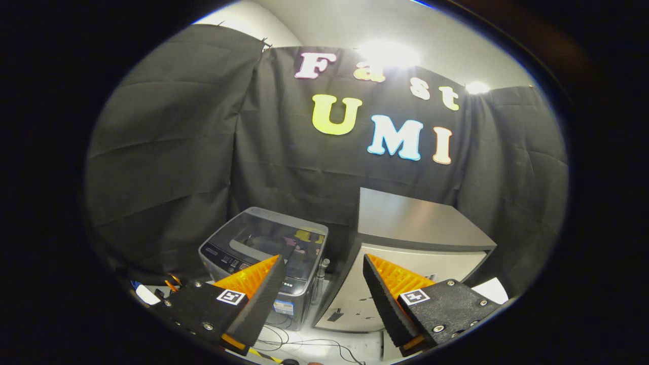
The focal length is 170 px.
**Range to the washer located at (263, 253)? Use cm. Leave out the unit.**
46.0

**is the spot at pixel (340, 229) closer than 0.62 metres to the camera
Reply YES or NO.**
NO

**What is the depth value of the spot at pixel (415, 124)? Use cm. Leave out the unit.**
84.8

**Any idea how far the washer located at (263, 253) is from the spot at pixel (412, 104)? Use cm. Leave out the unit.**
118.4

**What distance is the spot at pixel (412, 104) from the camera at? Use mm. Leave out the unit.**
824

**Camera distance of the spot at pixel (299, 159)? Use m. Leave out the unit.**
0.922

